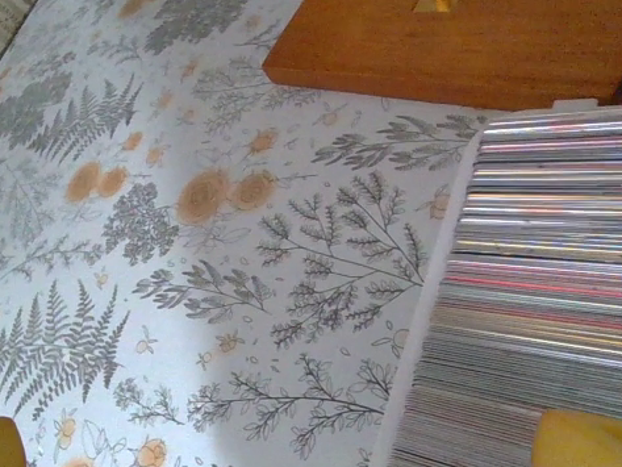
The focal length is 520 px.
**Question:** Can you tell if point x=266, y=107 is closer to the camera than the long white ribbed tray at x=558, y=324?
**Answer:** nope

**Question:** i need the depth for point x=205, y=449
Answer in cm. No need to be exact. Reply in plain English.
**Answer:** Point x=205, y=449 has a depth from the camera of 25 cm.

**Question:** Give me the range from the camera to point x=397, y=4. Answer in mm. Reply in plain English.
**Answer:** Point x=397, y=4 is at a depth of 310 mm.

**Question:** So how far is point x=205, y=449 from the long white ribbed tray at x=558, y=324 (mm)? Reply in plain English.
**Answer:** A straight line from point x=205, y=449 to the long white ribbed tray at x=558, y=324 would be 176 mm long.

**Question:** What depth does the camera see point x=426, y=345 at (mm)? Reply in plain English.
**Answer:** Seen from the camera, point x=426, y=345 lies at a depth of 165 mm.

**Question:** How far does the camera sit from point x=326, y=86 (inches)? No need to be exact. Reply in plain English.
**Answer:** From the viewpoint of this photo, point x=326, y=86 is 13 in away.

